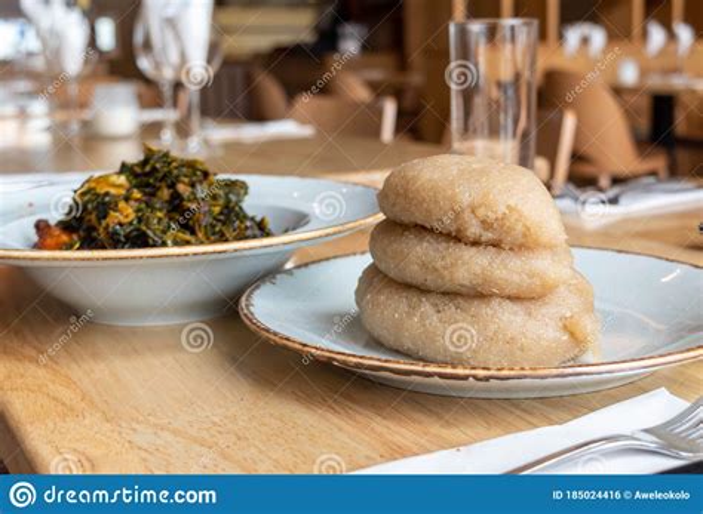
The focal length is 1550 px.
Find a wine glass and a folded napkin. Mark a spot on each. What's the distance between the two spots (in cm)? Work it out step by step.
Wine glass: pixel (159, 64), depth ≈ 175.7 cm
Folded napkin: pixel (556, 442), depth ≈ 75.7 cm
Gap across the image ≈ 44.4 cm
Depth gap = 175.7 - 75.7 = 100.0 cm
Distance = √(gap across the image² + depth gap²) = √(44.4² + 100.0²) = 109.4 cm
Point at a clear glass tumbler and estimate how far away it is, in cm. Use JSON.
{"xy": [494, 88], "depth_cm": 125.1}
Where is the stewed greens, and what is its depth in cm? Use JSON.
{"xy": [154, 209], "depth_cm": 96.2}
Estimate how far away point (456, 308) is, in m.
0.805
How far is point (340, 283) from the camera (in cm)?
92.0
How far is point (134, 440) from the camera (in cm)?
77.6
